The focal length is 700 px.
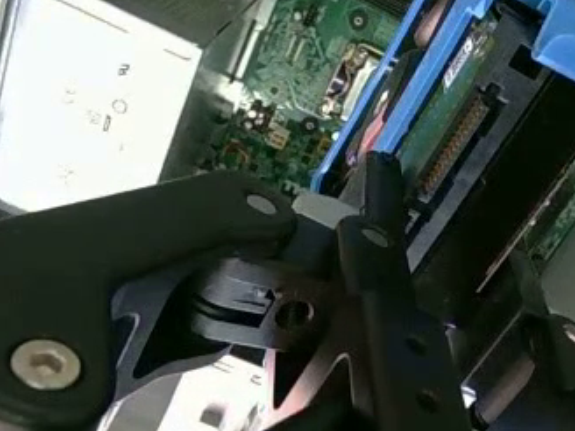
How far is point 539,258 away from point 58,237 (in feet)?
1.456

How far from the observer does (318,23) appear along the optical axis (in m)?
0.437

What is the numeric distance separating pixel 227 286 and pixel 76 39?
24.1 cm

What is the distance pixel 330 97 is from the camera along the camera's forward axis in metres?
0.452

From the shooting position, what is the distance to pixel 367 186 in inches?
5.48

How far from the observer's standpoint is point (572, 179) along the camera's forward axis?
0.444 metres

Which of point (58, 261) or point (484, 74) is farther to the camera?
point (484, 74)

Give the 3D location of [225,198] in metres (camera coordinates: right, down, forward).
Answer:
(-0.009, -0.002, 0.109)

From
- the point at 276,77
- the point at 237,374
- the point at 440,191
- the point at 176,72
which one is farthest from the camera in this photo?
the point at 237,374

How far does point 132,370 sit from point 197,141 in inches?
13.25

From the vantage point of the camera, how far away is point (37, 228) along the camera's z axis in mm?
88

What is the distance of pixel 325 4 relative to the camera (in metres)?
0.431

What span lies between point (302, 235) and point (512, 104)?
45 mm

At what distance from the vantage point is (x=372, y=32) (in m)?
0.433

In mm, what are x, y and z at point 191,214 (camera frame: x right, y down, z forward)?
(-13, 0, 102)

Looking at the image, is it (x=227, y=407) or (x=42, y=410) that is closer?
(x=42, y=410)

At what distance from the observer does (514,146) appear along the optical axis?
125mm

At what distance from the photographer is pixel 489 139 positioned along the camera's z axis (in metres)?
0.126

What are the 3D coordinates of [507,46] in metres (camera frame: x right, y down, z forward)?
(0.040, -0.031, 0.125)

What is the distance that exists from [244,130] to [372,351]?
1.309 feet

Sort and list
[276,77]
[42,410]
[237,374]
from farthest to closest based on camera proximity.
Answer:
[237,374], [276,77], [42,410]

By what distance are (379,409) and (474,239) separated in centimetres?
6.4

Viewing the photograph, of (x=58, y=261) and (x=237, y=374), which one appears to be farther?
(x=237, y=374)
